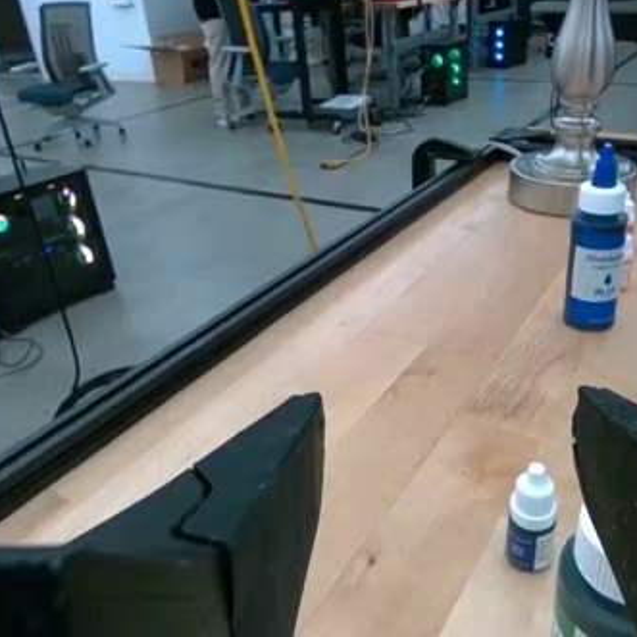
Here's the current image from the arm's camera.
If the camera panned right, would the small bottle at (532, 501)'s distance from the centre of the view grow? no
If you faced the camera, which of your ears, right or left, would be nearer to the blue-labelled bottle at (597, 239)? left
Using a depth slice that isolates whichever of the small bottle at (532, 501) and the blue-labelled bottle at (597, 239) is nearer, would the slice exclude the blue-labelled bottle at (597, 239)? yes
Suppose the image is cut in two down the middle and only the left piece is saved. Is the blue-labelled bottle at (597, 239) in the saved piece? no
